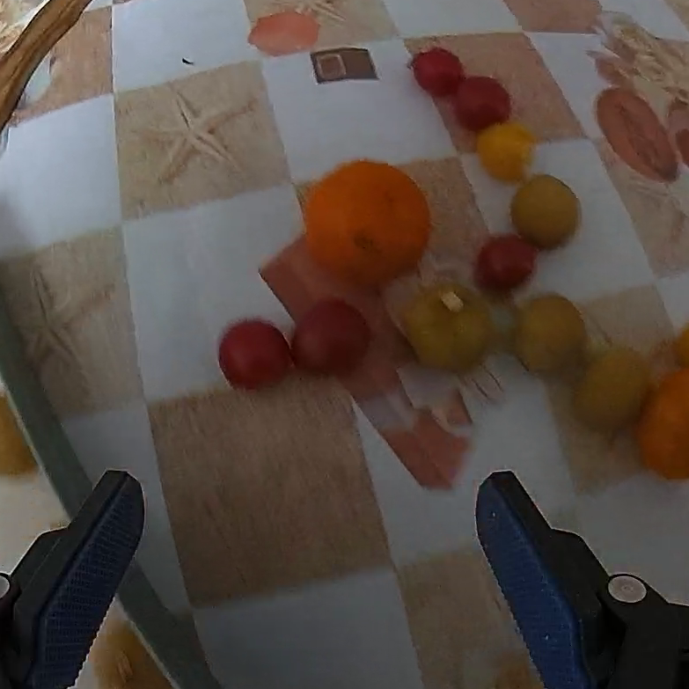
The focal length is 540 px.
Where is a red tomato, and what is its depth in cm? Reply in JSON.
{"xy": [257, 358], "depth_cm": 15.4}
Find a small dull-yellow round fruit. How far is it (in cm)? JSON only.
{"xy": [546, 211], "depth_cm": 16.5}
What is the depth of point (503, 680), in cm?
14.0
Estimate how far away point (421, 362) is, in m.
0.170
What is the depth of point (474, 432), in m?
0.163
